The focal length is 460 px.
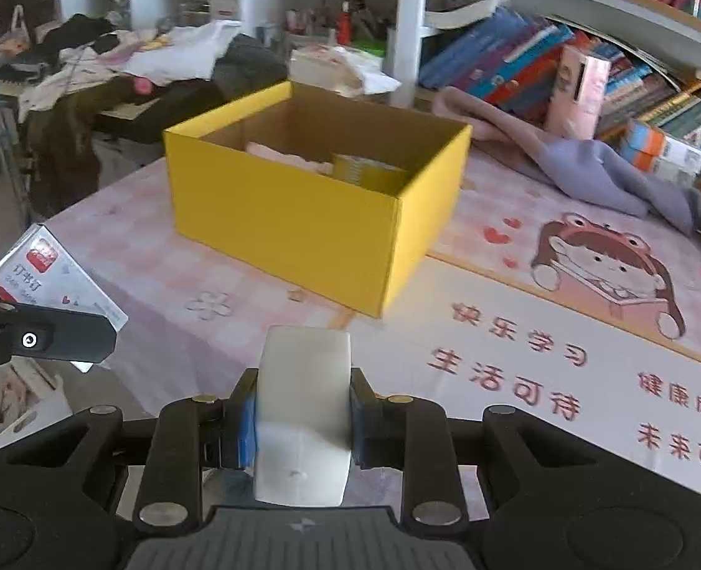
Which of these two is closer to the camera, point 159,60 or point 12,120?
point 159,60

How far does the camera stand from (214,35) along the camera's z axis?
0.768 meters

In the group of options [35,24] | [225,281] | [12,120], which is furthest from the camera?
[35,24]

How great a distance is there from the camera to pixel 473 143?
72.4 cm

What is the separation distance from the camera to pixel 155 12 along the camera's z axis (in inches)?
42.29

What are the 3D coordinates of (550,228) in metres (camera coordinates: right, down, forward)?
(0.260, -0.070, 0.559)

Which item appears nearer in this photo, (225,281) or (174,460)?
(174,460)

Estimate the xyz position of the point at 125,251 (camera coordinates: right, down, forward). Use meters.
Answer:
(-0.231, -0.033, 0.439)

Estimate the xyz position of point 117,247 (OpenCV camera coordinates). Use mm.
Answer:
(-243, -39, 445)

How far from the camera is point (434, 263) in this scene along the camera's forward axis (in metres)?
0.474

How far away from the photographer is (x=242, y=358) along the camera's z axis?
35.5 centimetres

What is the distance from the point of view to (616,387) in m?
0.363

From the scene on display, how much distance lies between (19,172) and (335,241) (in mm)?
1109

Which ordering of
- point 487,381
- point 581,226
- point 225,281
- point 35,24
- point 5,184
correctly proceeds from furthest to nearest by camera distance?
point 5,184 > point 35,24 > point 581,226 > point 225,281 > point 487,381

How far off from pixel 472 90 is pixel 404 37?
16.6 cm

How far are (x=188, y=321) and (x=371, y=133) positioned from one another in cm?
30.8

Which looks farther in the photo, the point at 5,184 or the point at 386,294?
the point at 5,184

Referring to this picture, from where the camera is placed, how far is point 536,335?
0.407 meters

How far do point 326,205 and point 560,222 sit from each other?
37.4 centimetres

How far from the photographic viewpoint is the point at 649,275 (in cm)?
50.5

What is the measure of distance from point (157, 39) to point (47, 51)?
12.60 inches

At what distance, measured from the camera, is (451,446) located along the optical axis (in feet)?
0.254

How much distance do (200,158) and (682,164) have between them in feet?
2.436
